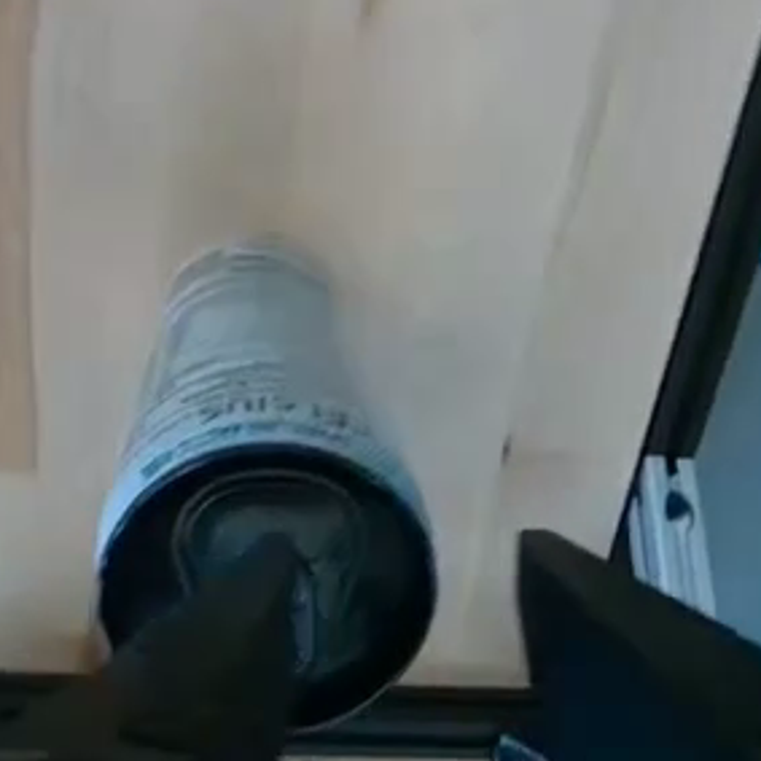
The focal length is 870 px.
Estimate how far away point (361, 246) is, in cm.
27.5
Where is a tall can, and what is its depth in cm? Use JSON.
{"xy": [259, 455], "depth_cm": 13.0}
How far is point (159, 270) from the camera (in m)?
0.272
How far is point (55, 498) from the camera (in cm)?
29.9
